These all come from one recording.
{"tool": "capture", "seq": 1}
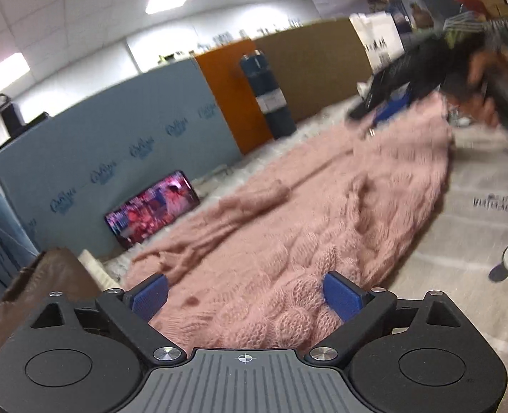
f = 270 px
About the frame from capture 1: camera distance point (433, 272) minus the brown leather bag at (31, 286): -11 cm.
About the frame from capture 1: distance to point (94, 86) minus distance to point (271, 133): 244 cm.
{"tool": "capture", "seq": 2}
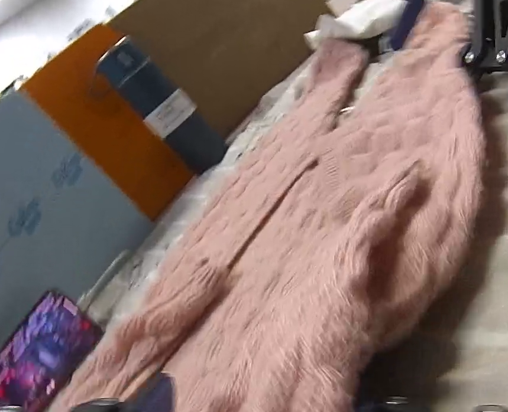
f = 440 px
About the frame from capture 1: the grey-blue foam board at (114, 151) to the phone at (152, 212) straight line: 13 cm.
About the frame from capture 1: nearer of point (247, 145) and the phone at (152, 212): The phone at (152, 212).
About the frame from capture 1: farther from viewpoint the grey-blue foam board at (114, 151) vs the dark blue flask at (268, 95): The dark blue flask.
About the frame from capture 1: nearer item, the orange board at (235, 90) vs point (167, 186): Point (167, 186).
